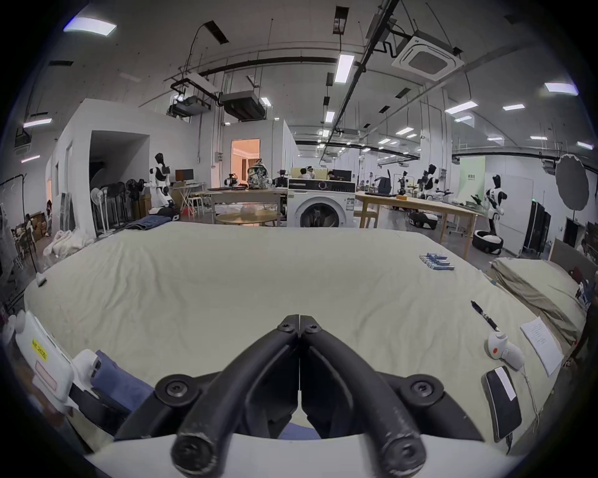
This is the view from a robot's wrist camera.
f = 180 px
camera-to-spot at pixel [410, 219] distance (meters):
3.94
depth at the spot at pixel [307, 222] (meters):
1.62
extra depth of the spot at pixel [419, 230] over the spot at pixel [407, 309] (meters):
3.15
